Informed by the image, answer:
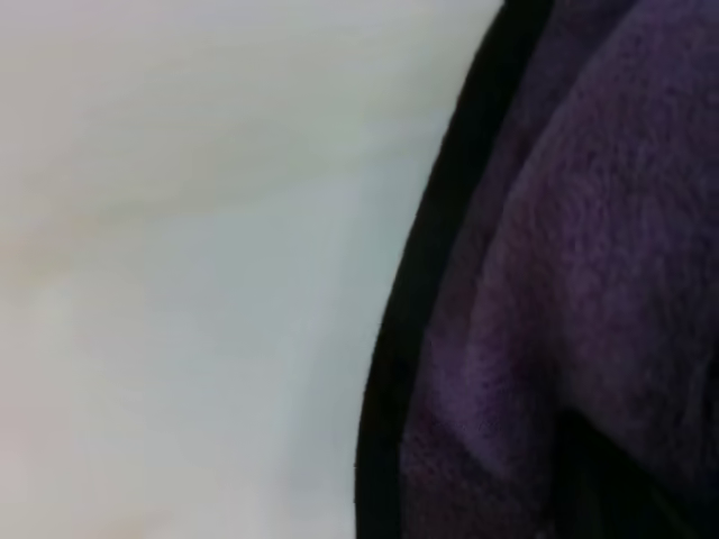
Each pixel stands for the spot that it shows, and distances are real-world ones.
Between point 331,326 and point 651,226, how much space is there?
5.9cm

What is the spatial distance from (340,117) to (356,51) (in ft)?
0.040

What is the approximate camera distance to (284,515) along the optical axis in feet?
0.457

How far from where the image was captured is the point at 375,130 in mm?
127

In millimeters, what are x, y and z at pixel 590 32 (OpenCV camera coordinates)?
(39, -41, 115)

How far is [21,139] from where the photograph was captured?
139 mm

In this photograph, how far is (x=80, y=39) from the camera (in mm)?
134

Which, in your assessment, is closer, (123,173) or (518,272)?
(518,272)

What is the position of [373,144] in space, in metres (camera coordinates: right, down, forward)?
(0.004, -0.024, 0.127)

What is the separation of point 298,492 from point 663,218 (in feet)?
0.279

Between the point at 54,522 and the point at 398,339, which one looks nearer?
the point at 398,339

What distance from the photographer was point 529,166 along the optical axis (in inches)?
4.48

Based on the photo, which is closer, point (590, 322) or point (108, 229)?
point (590, 322)

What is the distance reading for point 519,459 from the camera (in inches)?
4.56

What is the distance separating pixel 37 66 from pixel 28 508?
0.093m

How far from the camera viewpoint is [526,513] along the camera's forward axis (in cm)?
11.7

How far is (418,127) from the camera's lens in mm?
125

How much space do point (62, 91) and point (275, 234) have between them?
0.051 metres

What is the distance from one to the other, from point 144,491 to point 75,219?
2.29 inches

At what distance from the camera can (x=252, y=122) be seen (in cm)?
13.0

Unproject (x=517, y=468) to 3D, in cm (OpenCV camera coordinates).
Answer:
(2.8, 3.3, 11.6)
